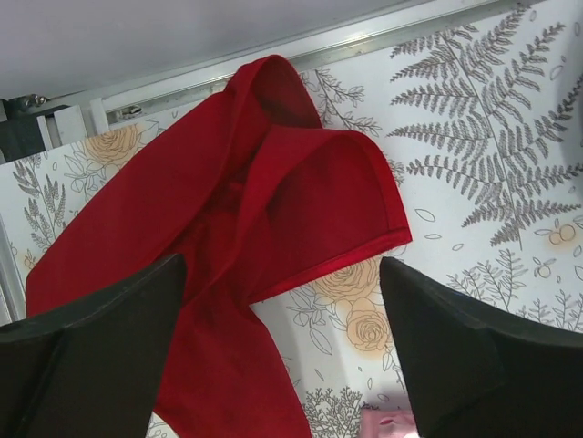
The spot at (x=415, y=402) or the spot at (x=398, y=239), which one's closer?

the spot at (x=415, y=402)

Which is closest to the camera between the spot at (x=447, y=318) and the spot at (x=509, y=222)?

the spot at (x=447, y=318)

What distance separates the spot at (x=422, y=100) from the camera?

approximately 19.8 centimetres

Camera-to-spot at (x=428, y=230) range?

approximately 20.4 centimetres

